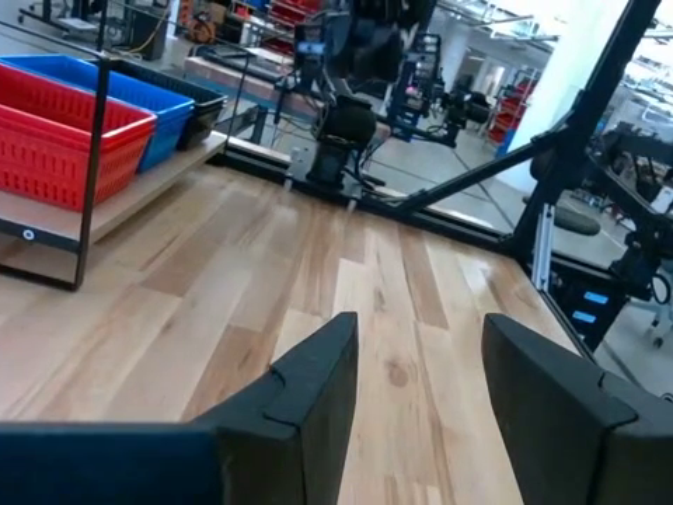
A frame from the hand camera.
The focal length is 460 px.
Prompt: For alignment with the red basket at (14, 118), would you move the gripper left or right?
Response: For the red basket at (14, 118), it's left.

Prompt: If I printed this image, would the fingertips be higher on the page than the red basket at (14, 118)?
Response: No.

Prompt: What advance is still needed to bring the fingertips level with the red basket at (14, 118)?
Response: 24 cm in the pointing direction.

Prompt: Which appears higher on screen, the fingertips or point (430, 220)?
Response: Point (430, 220) is higher in the picture.

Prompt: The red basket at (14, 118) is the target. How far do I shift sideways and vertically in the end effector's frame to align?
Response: It's 28 cm left and 4 cm up in the gripper's frame.

